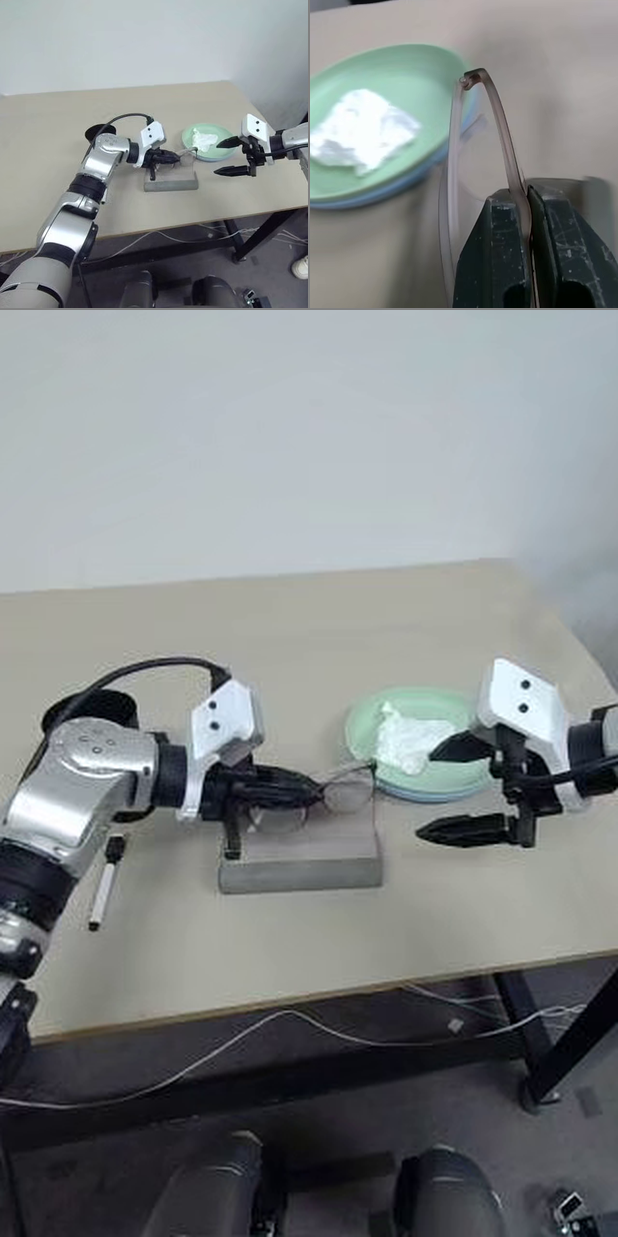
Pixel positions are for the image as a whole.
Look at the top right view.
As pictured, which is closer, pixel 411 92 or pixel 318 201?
pixel 318 201

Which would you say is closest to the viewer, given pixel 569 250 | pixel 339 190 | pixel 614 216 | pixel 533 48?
pixel 569 250

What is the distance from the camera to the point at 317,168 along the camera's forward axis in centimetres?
26.0

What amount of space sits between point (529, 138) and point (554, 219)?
170 millimetres

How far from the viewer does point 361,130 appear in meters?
0.27

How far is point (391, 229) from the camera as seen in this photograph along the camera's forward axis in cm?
21.1

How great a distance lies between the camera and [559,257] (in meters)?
0.06

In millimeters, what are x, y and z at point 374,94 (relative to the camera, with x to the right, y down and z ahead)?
(-83, -55, 304)

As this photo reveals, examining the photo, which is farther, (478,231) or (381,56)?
(381,56)

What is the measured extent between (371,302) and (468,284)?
0.15 metres

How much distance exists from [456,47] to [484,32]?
0.126 ft

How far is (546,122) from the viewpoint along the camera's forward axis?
0.24 meters

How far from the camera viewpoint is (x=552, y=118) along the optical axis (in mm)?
246

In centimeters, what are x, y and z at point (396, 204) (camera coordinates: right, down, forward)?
(-4.7, 3.5, 22.4)

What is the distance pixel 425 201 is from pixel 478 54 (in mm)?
176

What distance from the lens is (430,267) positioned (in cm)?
19.1

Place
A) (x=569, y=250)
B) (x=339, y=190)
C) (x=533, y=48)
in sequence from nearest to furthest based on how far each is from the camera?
(x=569, y=250)
(x=339, y=190)
(x=533, y=48)

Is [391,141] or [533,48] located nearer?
[391,141]

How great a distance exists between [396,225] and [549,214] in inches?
6.19

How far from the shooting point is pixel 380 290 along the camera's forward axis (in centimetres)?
18.7

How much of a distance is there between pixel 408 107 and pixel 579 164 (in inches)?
6.22

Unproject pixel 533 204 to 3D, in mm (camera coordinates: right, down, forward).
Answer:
(18, 13, 82)

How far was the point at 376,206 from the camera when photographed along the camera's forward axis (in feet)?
0.74
